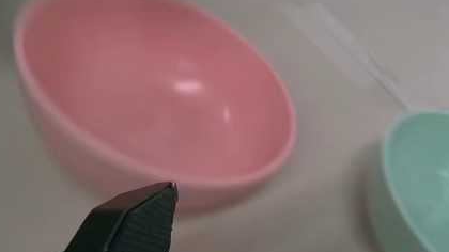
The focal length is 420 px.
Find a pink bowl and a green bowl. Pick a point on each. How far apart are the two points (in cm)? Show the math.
Pink bowl: pixel (210, 108), depth ≈ 26.5 cm
Green bowl: pixel (430, 147), depth ≈ 28.5 cm
Gap in the image plane ≈ 14.8 cm
Depth gap = 28.5 - 26.5 = 2.0 cm
Total distance = √(gap in the image plane² + depth gap²) = √(14.8² + 2.0²) = 14.9 cm
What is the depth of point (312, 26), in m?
0.393
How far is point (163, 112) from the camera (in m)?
0.250
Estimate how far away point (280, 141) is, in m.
0.235
